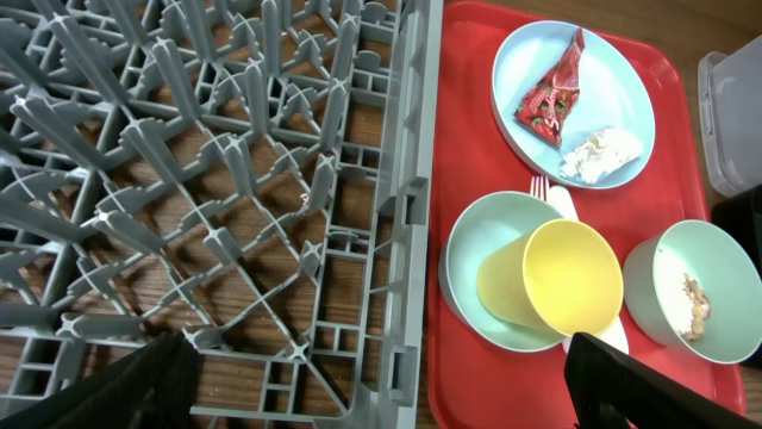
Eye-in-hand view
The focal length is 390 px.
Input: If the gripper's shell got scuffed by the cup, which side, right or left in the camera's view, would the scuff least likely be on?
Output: left
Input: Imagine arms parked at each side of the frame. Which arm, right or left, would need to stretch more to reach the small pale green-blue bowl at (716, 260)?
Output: left
